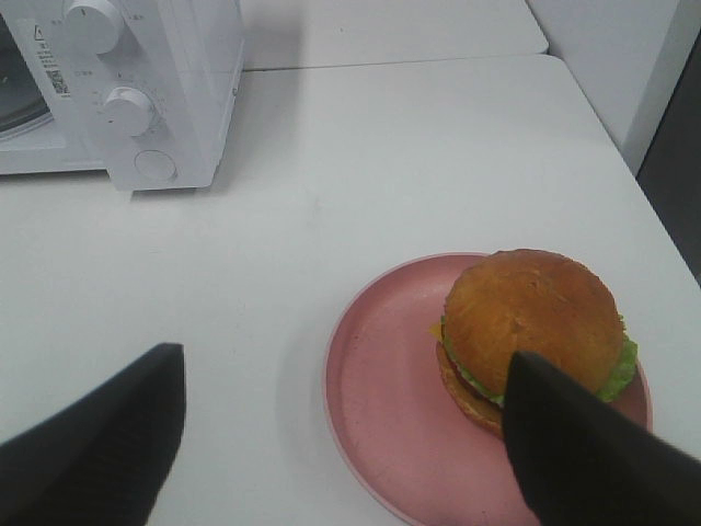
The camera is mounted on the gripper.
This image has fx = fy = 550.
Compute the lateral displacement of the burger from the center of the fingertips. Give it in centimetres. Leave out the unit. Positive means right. 10.2
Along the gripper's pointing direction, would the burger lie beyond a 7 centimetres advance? yes
